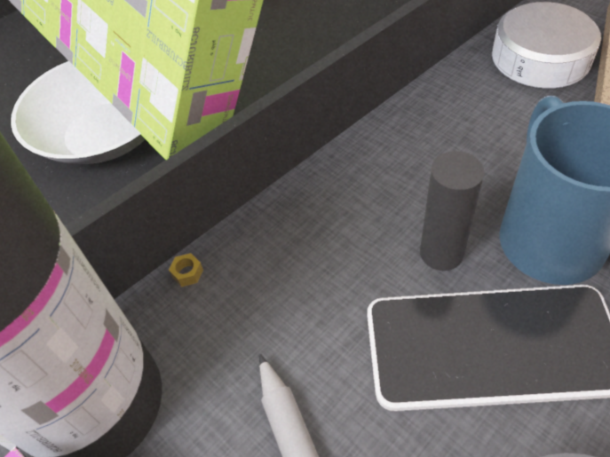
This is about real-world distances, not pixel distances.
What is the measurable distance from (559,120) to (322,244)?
0.176m

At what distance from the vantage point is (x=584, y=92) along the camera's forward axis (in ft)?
1.619

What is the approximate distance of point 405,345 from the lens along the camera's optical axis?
0.361m

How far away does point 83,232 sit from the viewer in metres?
0.351

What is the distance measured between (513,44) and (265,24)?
0.791ft

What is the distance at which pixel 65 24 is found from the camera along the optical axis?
0.451 m

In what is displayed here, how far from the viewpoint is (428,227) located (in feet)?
1.227

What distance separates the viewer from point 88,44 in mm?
436

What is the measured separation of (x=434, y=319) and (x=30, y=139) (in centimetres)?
34.2

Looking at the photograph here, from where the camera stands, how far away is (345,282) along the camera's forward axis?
400 millimetres

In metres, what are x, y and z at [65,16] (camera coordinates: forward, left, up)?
(0.447, 0.184, 0.163)

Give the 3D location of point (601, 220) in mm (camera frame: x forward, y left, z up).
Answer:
(329, -169, 5)

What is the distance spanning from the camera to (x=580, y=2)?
0.571 metres

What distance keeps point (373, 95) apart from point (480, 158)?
0.103m

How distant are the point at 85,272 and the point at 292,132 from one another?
216 mm

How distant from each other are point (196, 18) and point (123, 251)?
0.511ft

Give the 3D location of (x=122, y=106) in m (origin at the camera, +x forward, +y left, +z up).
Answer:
(0.430, 0.134, 0.090)

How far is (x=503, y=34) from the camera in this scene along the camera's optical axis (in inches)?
19.54
